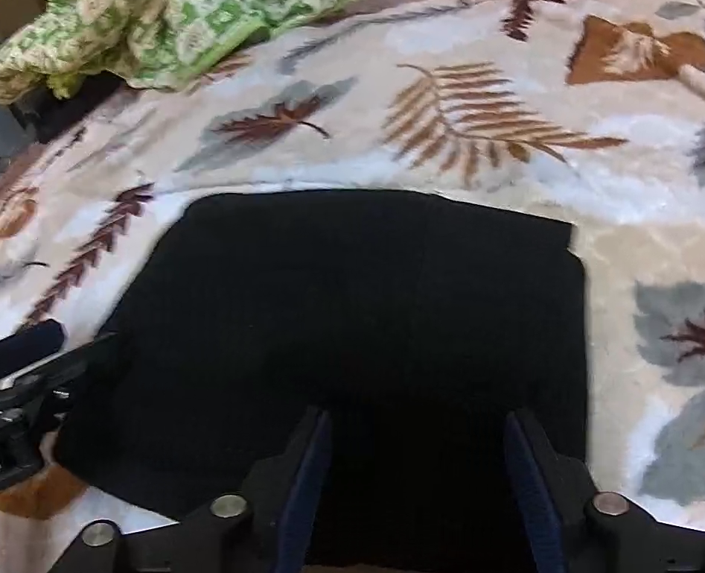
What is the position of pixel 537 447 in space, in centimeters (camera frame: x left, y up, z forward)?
(-4.0, -3.6, 9.1)

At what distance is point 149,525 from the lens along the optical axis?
0.561ft

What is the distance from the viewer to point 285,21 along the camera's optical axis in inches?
19.27

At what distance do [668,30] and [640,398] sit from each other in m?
0.34

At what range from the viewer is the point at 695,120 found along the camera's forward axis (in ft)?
0.71

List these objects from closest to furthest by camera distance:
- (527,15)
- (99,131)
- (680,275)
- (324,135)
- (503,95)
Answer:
(680,275) → (503,95) → (324,135) → (527,15) → (99,131)

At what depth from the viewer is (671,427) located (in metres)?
0.13

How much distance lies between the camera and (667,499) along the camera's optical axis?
113mm

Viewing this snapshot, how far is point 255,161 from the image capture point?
0.33m

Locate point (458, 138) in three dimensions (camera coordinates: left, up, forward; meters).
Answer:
(-0.064, 0.092, 0.270)

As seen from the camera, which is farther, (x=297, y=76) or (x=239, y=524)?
(x=297, y=76)

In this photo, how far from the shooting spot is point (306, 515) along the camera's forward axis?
0.09 m

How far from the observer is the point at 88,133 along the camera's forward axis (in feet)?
1.88

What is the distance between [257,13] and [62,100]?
0.41 metres

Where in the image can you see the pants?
[359, 352]

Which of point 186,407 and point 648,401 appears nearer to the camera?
point 648,401

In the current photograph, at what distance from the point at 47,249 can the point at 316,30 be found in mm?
372

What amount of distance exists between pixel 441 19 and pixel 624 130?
0.858 feet
